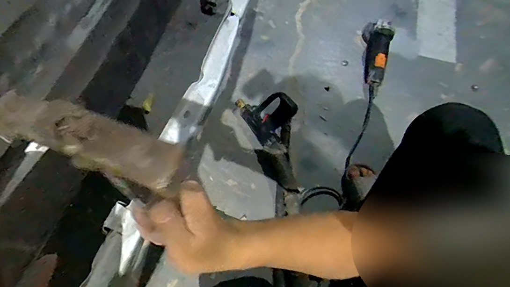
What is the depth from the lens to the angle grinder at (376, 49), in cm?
93.4
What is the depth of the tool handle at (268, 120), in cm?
83.7
